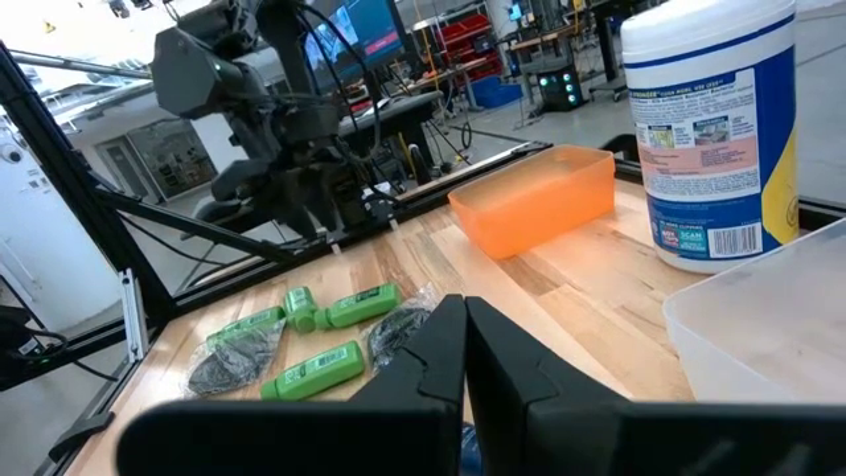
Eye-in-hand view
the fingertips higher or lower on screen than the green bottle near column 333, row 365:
higher
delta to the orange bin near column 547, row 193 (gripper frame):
right: 125 mm; down: 62 mm; forward: 364 mm
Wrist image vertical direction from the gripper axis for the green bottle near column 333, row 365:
down
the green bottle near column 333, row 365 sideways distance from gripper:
left: 93 mm
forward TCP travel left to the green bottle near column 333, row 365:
230 mm
